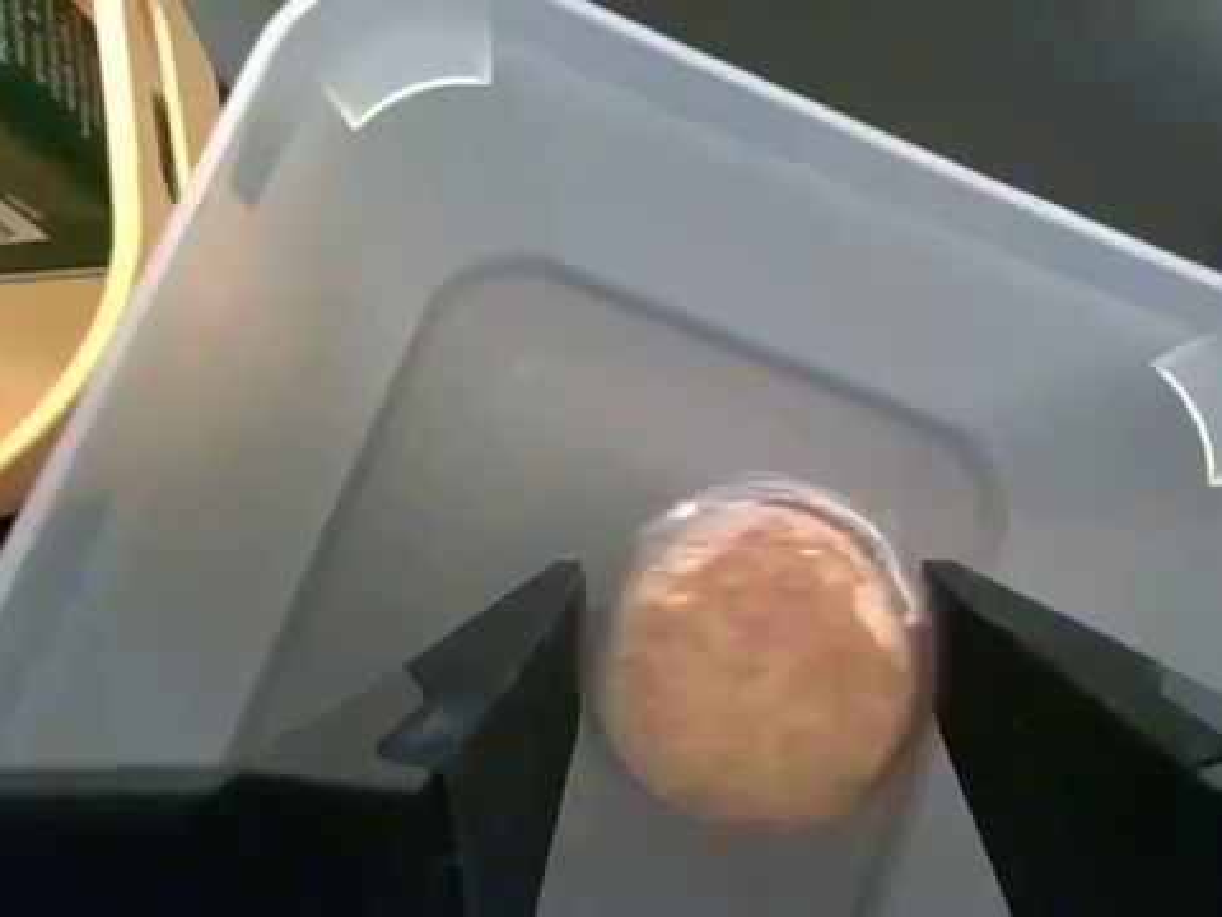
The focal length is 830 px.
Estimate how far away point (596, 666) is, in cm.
8.6
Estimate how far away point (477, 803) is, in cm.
5.2
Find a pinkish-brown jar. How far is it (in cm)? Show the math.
Position in the image: (762, 655)
Endpoints: (621, 592), (919, 723)
Apparent span = √((919 - 621)² + (723 - 592)²) = 326 px
Physical span ≈ 3.3 cm
Distance = focal length · physical span / apparent span = 830 · 3.3 / 326 = 8.4 cm
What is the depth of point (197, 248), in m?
0.085
